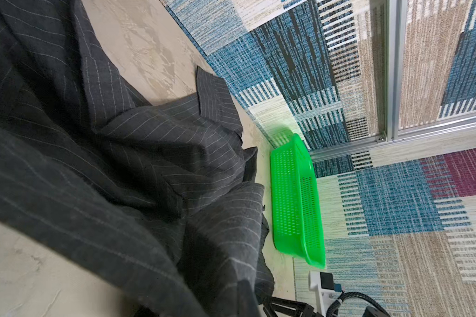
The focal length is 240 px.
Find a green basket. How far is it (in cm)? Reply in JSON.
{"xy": [297, 223], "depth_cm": 63.0}
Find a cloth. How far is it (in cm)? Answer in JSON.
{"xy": [113, 176], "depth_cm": 24.7}
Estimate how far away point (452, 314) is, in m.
0.60
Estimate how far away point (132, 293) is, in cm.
7.4
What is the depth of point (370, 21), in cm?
49.2
